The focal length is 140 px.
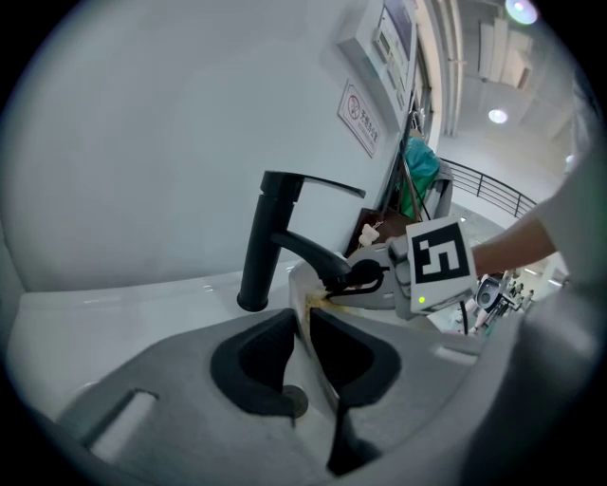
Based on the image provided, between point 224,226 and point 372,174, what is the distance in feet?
1.714

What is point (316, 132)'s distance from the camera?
25.2 centimetres

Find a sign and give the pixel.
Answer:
(361,120)

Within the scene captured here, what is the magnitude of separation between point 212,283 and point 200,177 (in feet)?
0.499

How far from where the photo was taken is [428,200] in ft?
1.849

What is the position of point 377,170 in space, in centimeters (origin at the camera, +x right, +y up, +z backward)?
(29.3, 27.6, -49.5)

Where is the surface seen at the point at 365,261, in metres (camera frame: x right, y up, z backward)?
(0.092, -0.031, -0.201)

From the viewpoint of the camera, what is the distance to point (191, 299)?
0.154m

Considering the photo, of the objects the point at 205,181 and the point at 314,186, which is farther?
the point at 314,186

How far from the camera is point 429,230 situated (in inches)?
4.83

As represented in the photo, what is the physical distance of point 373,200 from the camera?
55.7 cm

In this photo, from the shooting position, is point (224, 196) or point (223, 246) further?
point (223, 246)

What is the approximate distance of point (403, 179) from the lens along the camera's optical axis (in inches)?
19.31

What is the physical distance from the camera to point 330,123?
10.41 inches

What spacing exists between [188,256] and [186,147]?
15.4 cm

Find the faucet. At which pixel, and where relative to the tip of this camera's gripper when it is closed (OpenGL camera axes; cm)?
(262, 247), offset (-5.0, 4.6, -3.4)

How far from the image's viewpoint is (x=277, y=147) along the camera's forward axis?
216 millimetres

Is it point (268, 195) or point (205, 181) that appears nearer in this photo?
point (268, 195)

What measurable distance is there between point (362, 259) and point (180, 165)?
0.278 metres
